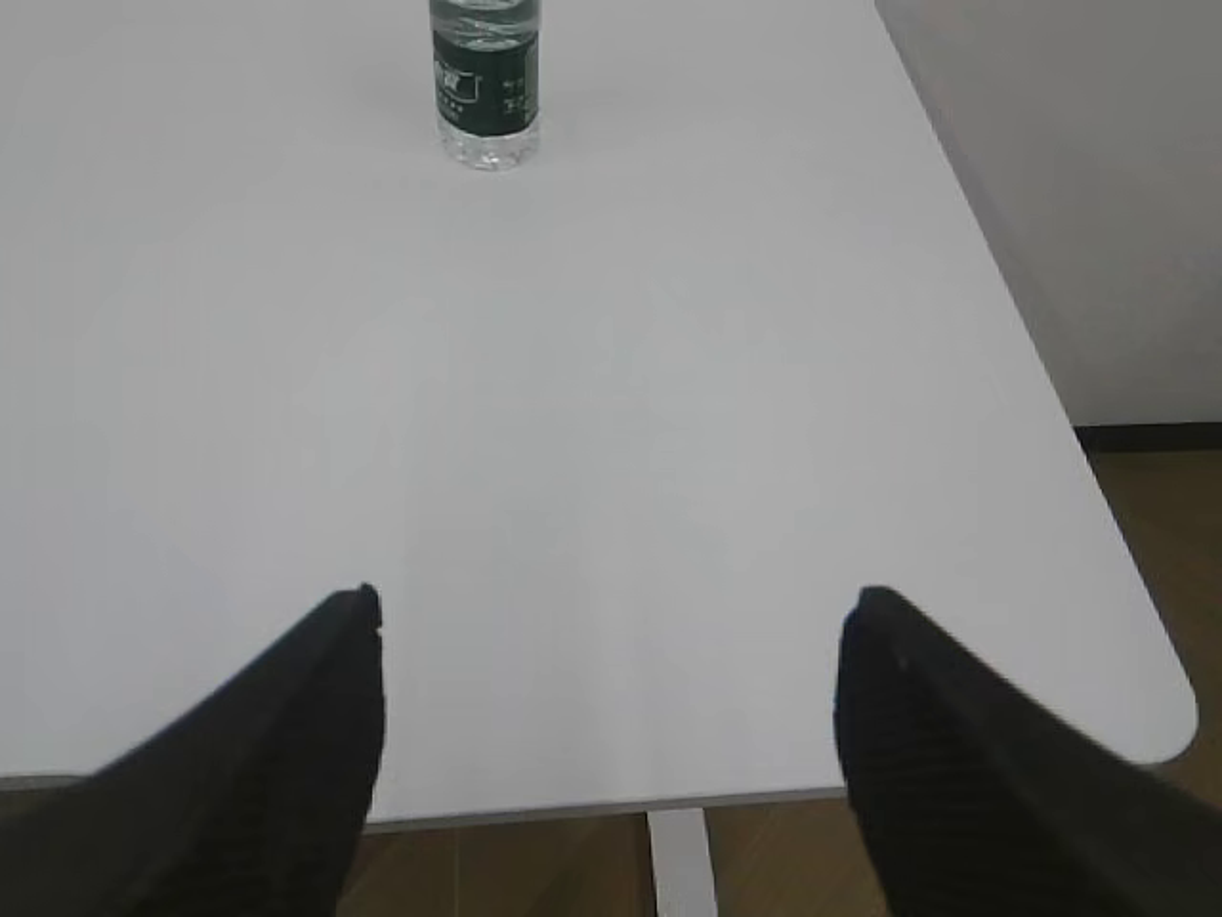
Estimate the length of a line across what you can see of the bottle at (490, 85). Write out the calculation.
True size ≈ 5.5 cm
Edge pixels: (438, 85), (537, 85)
Size in pixels = 537 - 438 = 99 px
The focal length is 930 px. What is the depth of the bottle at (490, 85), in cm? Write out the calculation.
Distance from the camera = focal length * true size / size in pixels = 930 * 5.5 / 99 = 51.7 cm
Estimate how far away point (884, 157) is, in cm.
59.7
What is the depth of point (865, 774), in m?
0.109
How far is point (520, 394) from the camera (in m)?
0.461
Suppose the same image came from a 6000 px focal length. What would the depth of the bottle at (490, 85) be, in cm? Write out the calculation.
Distance from the camera = focal length * true size / size in pixels = 6000 * 5.5 / 99 = 333.3 cm
